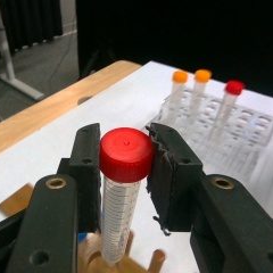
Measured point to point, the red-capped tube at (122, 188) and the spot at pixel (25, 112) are 463 mm apart.
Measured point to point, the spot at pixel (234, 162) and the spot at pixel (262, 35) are 741 mm apart.
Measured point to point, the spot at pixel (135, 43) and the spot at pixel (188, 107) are 1115 mm apart.
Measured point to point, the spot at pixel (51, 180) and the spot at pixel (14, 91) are 1847 mm apart.
